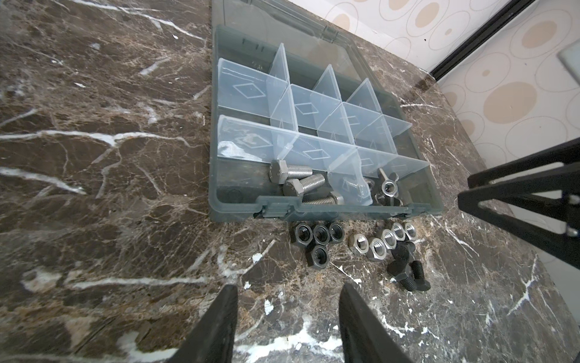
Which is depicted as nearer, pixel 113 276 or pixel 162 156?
pixel 113 276

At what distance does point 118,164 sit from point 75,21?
0.157 meters

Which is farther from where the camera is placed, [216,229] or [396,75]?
[396,75]

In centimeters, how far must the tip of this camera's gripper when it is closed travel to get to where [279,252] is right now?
10.7

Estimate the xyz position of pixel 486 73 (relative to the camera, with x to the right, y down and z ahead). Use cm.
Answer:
(60.0, -30.2, 61.5)

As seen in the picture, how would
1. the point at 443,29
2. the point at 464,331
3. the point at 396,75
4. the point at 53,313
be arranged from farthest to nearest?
the point at 443,29 > the point at 396,75 > the point at 464,331 > the point at 53,313

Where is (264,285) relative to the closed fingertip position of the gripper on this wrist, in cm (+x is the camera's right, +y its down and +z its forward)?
(-2.0, 3.6, 8.7)

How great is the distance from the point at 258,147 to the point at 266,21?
0.918 feet

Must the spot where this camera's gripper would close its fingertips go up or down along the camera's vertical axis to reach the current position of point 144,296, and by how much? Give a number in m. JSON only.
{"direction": "down", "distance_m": 0.025}

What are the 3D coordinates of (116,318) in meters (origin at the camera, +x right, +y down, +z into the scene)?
(-0.112, 0.084, 0.133)

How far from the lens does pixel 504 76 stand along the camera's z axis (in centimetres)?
58.2

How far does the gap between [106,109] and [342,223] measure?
263 millimetres

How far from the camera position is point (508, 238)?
0.435 meters

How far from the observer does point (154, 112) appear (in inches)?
7.91

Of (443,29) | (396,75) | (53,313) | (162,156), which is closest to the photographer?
(53,313)

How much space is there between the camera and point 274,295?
0.595 ft

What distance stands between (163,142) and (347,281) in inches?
9.00

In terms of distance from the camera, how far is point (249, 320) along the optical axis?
0.543ft

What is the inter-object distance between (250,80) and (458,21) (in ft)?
2.406

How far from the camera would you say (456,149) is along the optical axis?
1.657 feet

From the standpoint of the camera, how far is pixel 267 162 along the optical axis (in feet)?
0.754

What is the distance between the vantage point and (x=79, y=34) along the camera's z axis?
19.9 centimetres

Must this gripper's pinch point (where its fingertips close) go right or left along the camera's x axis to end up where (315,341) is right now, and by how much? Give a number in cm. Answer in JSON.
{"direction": "right", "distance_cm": 2.5}

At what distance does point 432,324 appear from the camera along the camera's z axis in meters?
0.248

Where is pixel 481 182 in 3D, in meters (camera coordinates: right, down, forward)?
(0.196, 0.002, 0.206)

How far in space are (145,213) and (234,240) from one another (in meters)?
0.074

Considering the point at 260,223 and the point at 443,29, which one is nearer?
the point at 260,223
